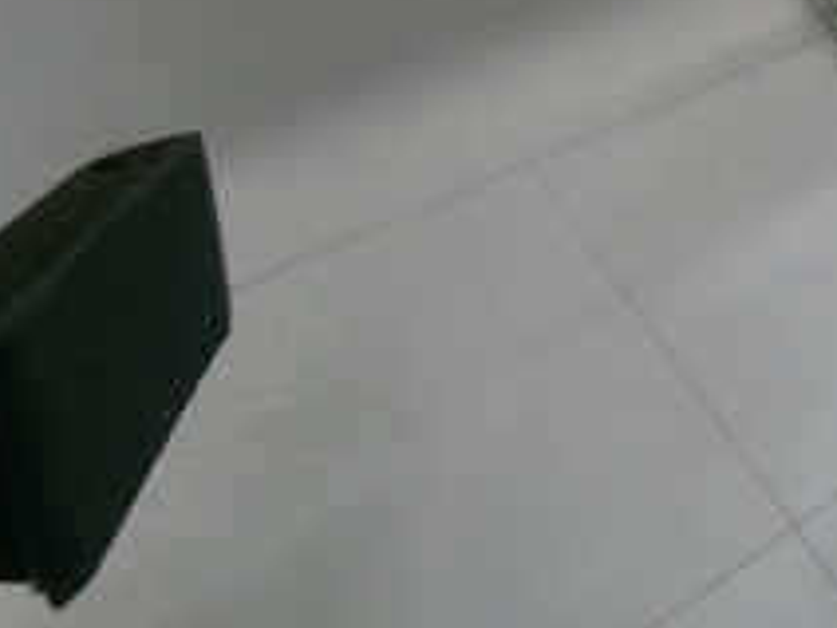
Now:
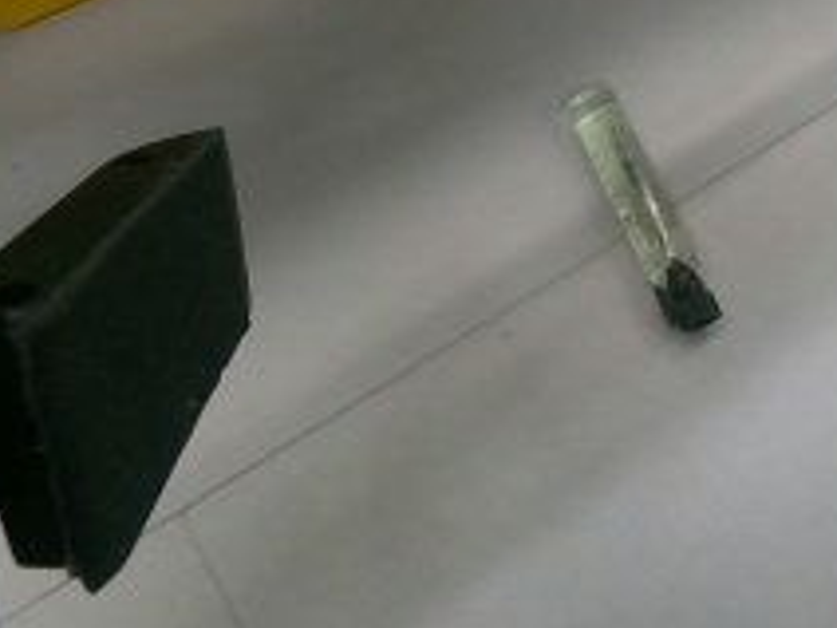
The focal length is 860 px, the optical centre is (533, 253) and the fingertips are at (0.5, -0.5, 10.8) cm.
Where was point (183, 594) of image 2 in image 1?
[541, 212]
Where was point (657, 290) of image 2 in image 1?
out of view
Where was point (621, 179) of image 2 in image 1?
out of view
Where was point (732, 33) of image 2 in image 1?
out of view
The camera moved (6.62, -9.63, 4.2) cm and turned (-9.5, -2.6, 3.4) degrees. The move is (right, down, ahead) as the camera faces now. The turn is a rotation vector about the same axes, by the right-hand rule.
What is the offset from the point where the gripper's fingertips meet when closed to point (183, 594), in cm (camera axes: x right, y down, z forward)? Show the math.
Match in image 1: (541, 212)
Lens distortion: small
With the camera's turn undone = (541, 212) rotated by (9.5, 2.6, -3.4) degrees = (574, 65)
Parallax in y = 65 - 594 = -529 px
Pixels from centre = 65 - 253 = -188 px
Depth = (focal length * move down - pixels from centre * move ahead) / parallax = (860 * (-9.63) - (-188) * 4.2) / (-529) = (-8281.8 - (-789.6)) / (-529) = -7492.2 / (-529) = 14.2 cm
Right of the camera = (x - centre x) * depth / focal length = (183 - 533) * 14.2 / 860 = -5.8 cm
Down from the camera = (y - centre y) * depth / focal length = (594 - 253) * 14.2 / 860 = 5.6 cm
Offset = (right, down, depth) - fingertips = (-5.8, 5.6, 14.2) - (0.5, -0.5, 10.8) = (-6.3, 6.1, 3.4) cm
Between the fingers? no
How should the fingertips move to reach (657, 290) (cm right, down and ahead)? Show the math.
Match in image 1: out of view, so can't triangulate
Depth by eye ~ 15.9 cm
Right of the camera = (x - centre x) * depth / focal length = (657 - 533) * 15.9 / 860 = 2.3 cm
Down from the camera = (y - centre y) * depth / focal length = (290 - 253) * 15.9 / 860 = 0.7 cm
Offset = (right, down, depth) - fingertips = (2.3, 0.7, 15.9) - (0.5, -0.5, 10.8) = (1.8, 1.2, 5.1) cm
Between the fingers? no
